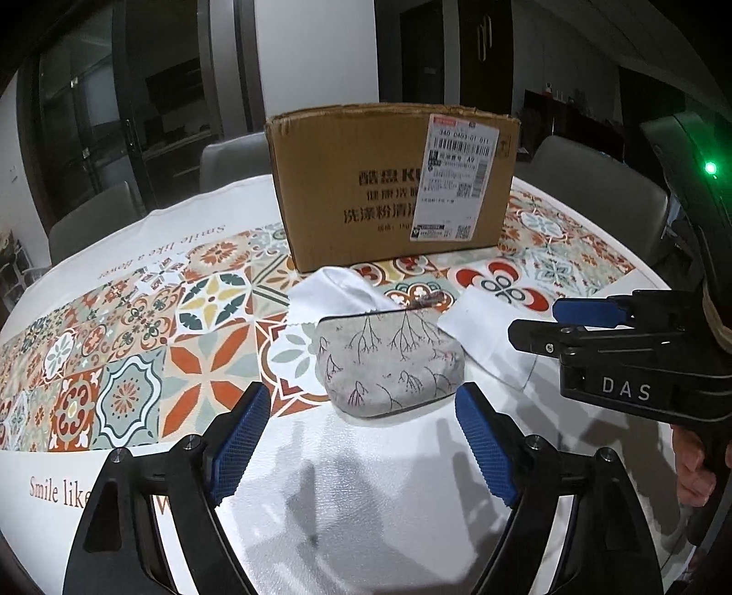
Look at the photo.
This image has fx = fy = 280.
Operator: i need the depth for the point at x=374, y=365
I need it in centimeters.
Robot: Approximately 17.3 centimeters.
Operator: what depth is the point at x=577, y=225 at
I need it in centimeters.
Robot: Approximately 35.5 centimeters.
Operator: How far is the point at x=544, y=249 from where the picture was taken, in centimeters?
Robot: Approximately 29.8 centimeters.
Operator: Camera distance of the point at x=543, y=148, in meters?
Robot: Approximately 0.477 meters.
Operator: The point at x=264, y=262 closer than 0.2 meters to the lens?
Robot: Nope.
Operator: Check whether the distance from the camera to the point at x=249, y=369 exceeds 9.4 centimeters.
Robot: Yep.
